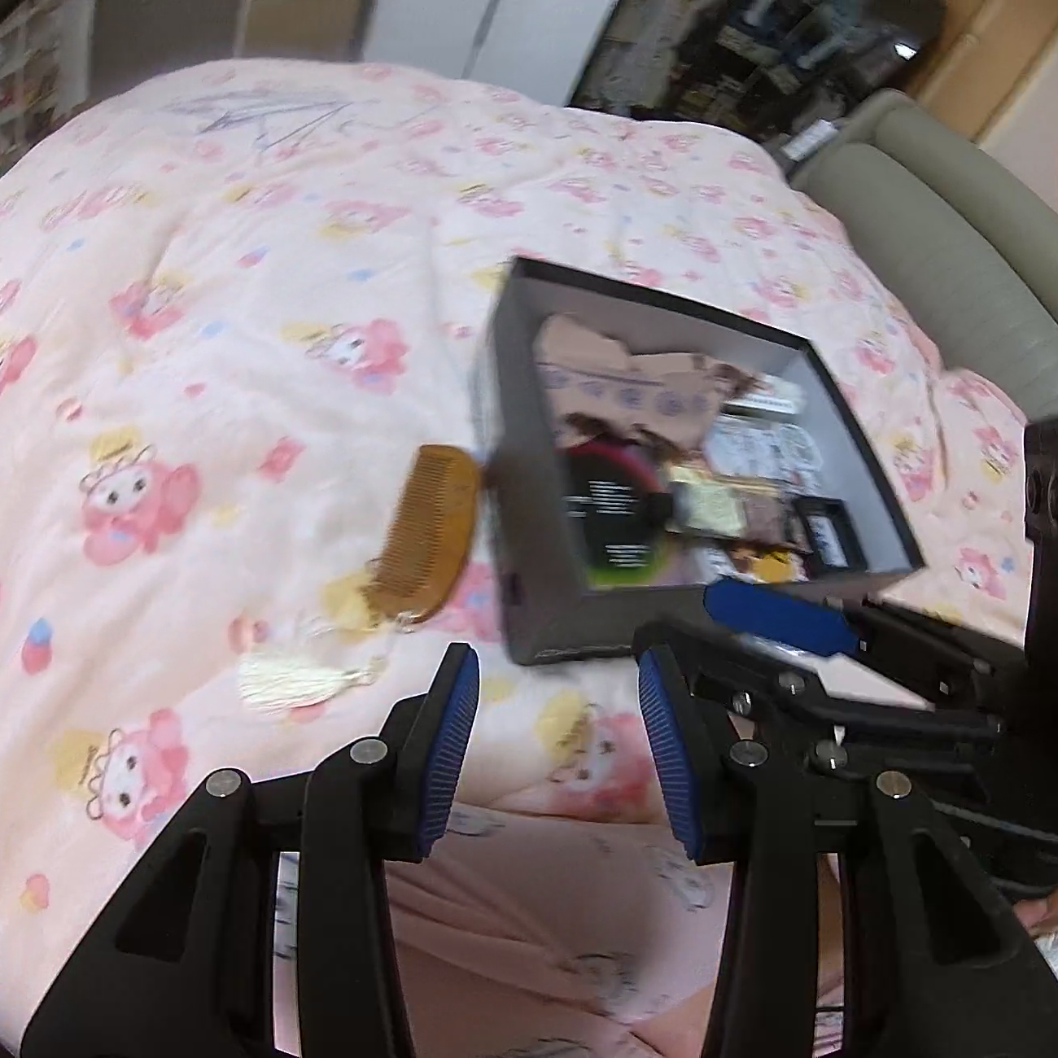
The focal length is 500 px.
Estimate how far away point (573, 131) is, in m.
0.746
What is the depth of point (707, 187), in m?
0.792
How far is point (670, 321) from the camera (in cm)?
36.0
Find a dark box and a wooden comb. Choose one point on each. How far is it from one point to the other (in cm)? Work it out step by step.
Dark box: pixel (555, 615), depth ≈ 21.8 cm
Wooden comb: pixel (428, 541), depth ≈ 28.3 cm
Difference in the image plane ≈ 7.9 cm
Depth difference = 28.3 − 21.8 = 6.5 cm
Distance = √(difference in the image plane² + depth difference²) = √(7.9² + 6.5²) = 10.2 cm
